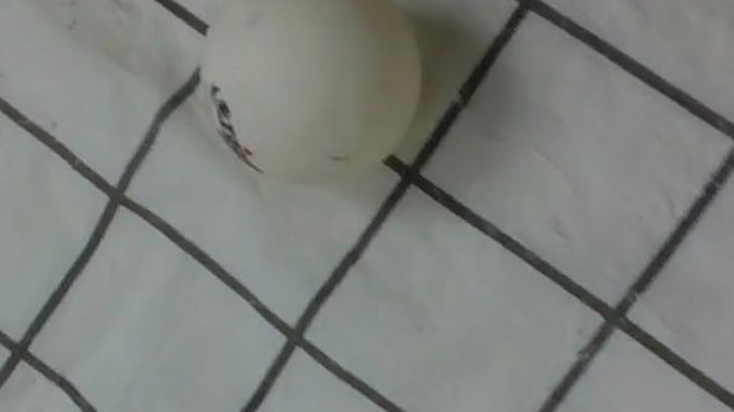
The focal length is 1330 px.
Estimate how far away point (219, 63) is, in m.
0.23
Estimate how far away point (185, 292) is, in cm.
26.8
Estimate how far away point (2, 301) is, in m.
0.28
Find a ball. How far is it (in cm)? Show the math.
Position in the image: (313, 57)
Opposite edges: (206, 92), (416, 47)
Size in pixels = √((416 - 206)² + (92 - 47)²) = 215 px
Real size ≈ 3.8 cm
Distance from the camera = focal length · real size / size in pixels = 1330 · 3.8 / 215 = 23.5 cm
